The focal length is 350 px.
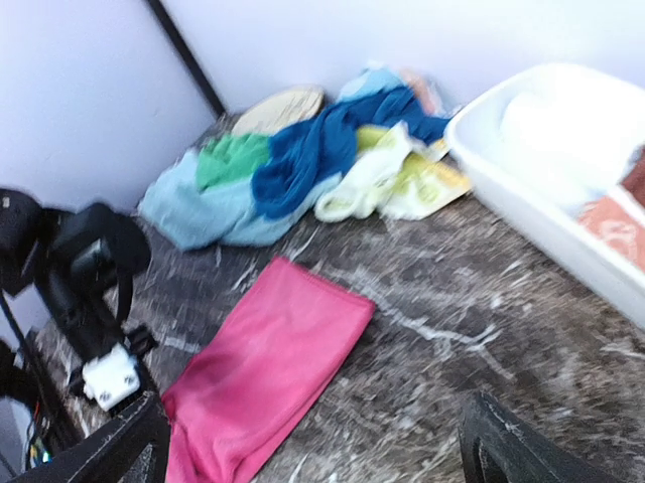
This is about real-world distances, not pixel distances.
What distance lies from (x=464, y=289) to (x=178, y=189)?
46.6cm

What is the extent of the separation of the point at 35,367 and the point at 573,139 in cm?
88.6

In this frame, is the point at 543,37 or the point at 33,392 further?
the point at 33,392

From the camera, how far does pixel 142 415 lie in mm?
79

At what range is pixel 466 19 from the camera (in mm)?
397

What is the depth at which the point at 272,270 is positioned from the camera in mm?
387

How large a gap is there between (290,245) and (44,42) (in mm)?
660

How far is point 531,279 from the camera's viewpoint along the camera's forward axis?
0.285 meters

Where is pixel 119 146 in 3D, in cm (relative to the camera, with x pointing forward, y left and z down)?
(67.8, 43.8, -21.8)

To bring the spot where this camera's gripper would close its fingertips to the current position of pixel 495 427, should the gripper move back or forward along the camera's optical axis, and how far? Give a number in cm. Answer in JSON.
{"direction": "back", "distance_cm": 2.0}

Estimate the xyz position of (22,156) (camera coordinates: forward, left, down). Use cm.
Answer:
(50.4, 57.7, -17.1)

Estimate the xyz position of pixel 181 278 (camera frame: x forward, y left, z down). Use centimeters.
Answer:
(46.7, 18.7, 5.1)

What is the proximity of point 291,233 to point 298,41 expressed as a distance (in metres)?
0.403

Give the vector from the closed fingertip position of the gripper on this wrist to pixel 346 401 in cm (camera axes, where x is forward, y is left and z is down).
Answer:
(18.8, -2.9, 8.9)

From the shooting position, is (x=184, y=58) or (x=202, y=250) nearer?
(x=202, y=250)

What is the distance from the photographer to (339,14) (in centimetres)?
50.0

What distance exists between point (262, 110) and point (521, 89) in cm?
50.6

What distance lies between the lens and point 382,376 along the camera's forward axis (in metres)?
0.285

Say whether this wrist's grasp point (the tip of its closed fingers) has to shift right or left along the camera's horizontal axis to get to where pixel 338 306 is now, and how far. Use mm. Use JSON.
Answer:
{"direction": "right", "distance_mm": 24}

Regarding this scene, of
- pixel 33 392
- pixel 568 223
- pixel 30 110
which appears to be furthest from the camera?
pixel 30 110

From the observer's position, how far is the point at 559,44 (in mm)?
341

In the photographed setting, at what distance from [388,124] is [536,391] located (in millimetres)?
377

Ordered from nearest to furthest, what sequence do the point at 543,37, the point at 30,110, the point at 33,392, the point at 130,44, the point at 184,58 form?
the point at 543,37 < the point at 33,392 < the point at 30,110 < the point at 130,44 < the point at 184,58

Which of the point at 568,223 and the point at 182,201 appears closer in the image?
the point at 568,223

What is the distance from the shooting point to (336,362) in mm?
295

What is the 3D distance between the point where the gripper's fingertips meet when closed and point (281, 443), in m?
0.217

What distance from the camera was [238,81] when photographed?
763 mm
